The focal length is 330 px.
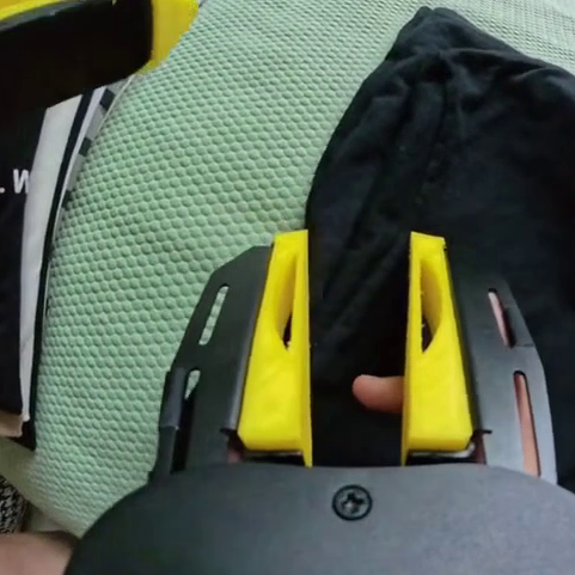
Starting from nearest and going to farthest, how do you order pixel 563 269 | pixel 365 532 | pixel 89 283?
pixel 365 532
pixel 563 269
pixel 89 283

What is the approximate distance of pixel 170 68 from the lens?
0.811ft

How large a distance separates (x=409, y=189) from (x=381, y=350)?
0.318 ft

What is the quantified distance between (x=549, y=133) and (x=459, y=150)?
73 mm

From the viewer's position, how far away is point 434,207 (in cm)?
18.4

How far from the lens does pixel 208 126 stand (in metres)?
0.230

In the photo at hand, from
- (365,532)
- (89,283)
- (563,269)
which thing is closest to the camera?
(365,532)

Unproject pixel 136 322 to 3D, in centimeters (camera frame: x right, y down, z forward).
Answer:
(-10.0, 2.4, 21.5)

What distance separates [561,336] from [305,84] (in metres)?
0.261

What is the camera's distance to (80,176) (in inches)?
9.30

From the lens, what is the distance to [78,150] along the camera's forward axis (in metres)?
0.209

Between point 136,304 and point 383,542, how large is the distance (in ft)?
0.685

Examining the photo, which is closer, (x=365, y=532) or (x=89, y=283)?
(x=365, y=532)

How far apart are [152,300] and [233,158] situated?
0.109m

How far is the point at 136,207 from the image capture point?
0.226 meters

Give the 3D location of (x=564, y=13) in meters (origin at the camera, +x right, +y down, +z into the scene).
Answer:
(0.348, -0.364, 0.237)

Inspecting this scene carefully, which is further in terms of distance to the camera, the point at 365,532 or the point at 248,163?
the point at 248,163

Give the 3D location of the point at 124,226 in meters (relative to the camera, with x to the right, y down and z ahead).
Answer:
(-0.117, -0.040, 0.225)

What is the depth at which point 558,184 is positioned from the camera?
0.552 feet

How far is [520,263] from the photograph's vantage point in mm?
176

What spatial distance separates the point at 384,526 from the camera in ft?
0.149

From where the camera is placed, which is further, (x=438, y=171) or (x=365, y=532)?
(x=438, y=171)

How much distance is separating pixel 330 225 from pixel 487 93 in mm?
154
